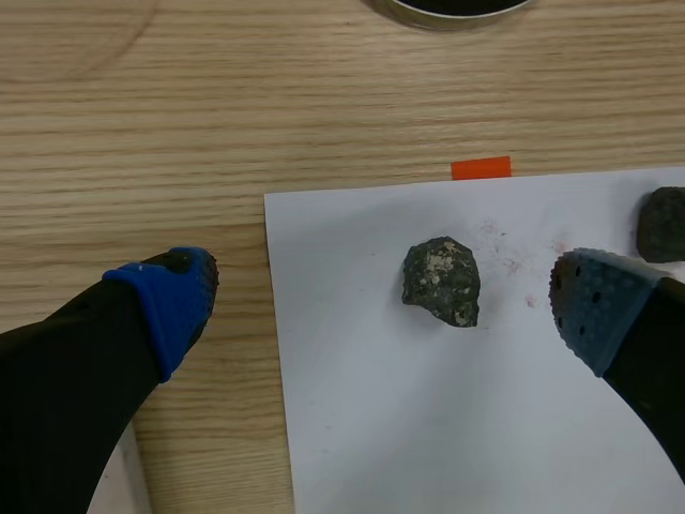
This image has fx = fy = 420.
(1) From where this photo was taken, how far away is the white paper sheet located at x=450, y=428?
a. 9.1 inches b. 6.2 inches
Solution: b.
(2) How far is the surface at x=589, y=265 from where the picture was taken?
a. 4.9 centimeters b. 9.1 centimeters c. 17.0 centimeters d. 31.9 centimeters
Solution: b.
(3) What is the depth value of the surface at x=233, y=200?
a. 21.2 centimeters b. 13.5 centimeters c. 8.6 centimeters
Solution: b.
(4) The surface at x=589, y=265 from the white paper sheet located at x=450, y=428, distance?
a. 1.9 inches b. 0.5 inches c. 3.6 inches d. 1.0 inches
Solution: c.
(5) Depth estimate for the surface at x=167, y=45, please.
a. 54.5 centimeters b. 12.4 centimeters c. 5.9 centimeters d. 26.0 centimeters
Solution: b.
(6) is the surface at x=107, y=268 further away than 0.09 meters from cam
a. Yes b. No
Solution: a.
